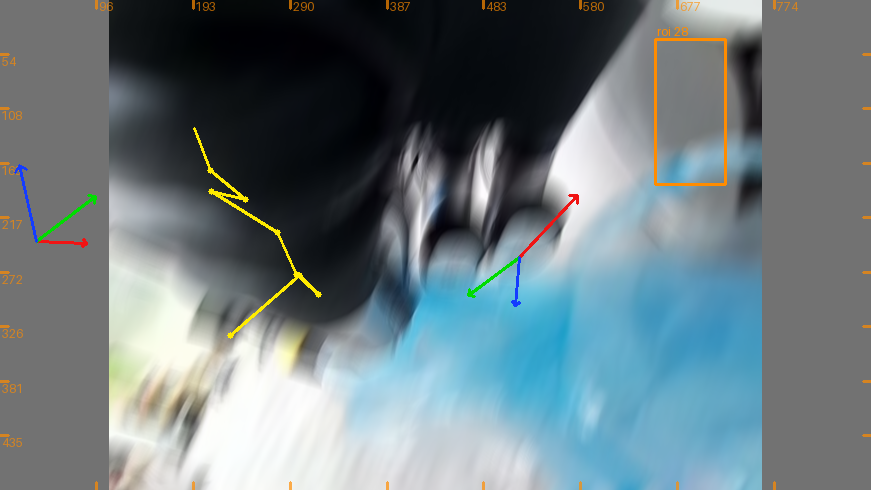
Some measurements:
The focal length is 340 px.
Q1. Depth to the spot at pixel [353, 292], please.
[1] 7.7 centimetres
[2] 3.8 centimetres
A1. 1

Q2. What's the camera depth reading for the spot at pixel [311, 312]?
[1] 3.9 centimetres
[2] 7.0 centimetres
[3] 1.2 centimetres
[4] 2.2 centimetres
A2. 2

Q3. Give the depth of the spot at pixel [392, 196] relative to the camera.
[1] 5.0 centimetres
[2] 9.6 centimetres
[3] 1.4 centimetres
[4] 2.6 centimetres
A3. 2

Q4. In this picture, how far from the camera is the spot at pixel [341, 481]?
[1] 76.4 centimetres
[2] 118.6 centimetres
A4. 2

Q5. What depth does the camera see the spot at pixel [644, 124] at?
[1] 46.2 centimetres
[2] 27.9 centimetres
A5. 1

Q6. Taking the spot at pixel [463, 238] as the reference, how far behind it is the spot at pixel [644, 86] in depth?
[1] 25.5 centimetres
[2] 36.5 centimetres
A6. 2

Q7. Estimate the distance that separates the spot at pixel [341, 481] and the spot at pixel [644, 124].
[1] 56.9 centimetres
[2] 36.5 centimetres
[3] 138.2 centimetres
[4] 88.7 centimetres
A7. 3

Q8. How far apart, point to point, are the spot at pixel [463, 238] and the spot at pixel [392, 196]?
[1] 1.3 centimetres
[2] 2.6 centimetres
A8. 2

